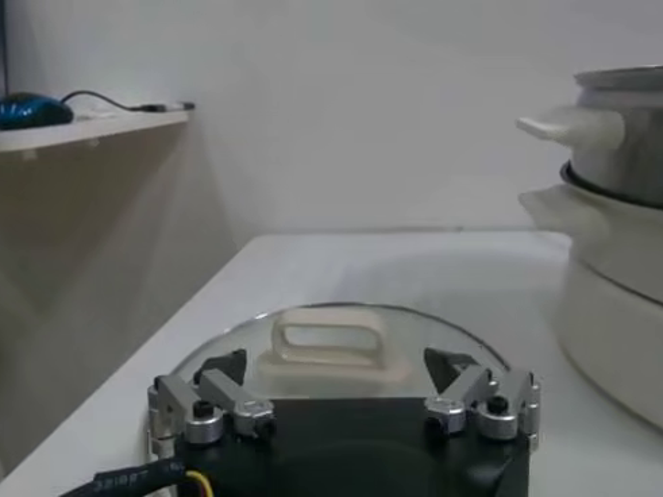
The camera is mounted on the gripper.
In this image, which is closer: the spot at <74, 241> or the spot at <397, 258>? spot at <397, 258>
What's the distance from my viewpoint to the spot at <61, 162>? I need it in m. Leave out the unit. 0.77
In terms of depth, which comes first from the camera: the spot at <589, 336> or the spot at <162, 79>? spot at <589, 336>
From the viewpoint of this shot, is the spot at <12, 77> under 0.5 meters away? Write 1 for yes and 0 for no. 0
depth of the spot at <60, 415>
I need it in m. Leave out the unit. 0.98
distance from the spot at <74, 241> to the spot at <162, 79>? I need it in m. Leave out the unit. 0.36
